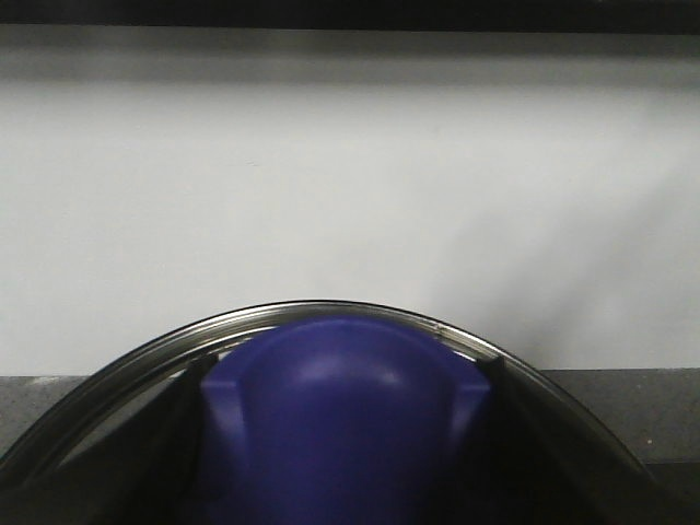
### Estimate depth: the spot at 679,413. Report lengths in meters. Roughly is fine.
0.46m

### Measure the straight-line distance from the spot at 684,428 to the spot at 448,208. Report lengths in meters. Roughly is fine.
0.27m

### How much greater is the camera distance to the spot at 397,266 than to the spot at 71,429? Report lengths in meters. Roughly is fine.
0.28m

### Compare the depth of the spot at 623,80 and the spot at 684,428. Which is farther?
the spot at 684,428

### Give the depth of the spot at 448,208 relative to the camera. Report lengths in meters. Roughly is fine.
0.40m

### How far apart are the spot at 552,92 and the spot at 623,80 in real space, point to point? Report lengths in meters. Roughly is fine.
0.05m

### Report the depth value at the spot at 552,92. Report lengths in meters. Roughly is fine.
0.36m

